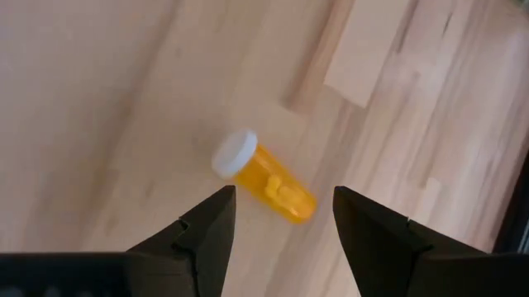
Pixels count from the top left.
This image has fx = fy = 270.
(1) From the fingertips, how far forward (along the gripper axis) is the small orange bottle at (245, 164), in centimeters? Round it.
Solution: About 3 cm
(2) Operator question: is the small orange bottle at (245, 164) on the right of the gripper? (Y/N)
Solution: N
